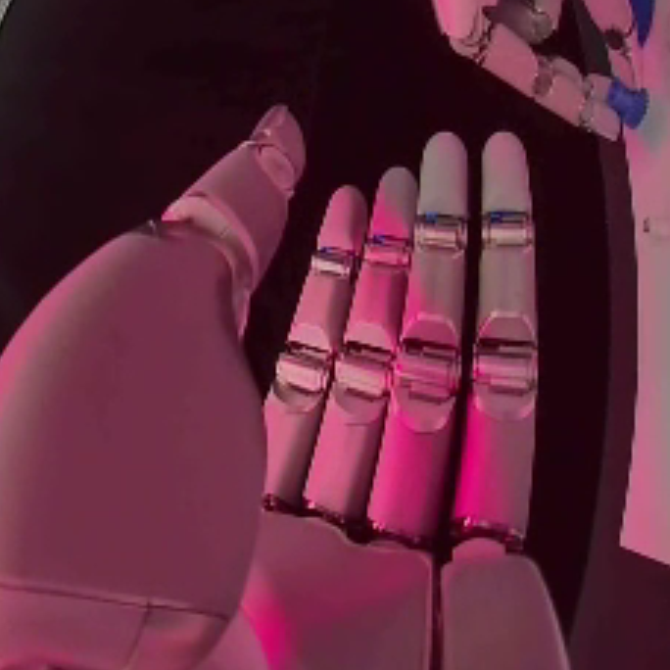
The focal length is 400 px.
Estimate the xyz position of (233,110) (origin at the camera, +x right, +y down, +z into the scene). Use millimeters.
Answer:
(-162, -306, 613)

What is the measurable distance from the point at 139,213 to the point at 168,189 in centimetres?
6.4

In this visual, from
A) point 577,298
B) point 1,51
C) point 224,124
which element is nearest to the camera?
point 577,298

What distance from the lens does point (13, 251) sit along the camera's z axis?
648 millimetres

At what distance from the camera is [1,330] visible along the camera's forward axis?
0.62 meters

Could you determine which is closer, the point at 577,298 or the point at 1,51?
the point at 577,298

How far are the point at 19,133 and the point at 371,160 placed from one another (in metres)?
0.86

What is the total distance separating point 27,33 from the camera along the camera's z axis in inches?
30.67

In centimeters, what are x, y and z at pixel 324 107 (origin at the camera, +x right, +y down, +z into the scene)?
(-0.6, -28.5, 59.0)

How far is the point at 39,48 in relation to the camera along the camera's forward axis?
75.1cm

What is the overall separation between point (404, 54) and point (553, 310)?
380 mm

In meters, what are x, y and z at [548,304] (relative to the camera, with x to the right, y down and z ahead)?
(0.285, -0.025, 0.504)

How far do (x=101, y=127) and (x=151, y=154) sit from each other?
16.3 centimetres

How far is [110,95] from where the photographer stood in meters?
0.67

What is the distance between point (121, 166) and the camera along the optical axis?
63.4cm

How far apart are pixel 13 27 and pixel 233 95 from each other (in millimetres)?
952

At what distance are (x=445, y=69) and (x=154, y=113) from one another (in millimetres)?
523

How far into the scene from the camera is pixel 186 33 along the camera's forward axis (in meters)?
0.66

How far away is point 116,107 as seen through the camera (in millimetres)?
661

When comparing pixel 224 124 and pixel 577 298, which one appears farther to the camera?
pixel 224 124

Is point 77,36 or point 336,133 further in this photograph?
point 77,36

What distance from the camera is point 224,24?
0.65 meters

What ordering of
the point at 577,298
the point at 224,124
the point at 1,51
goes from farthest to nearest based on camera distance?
1. the point at 1,51
2. the point at 224,124
3. the point at 577,298
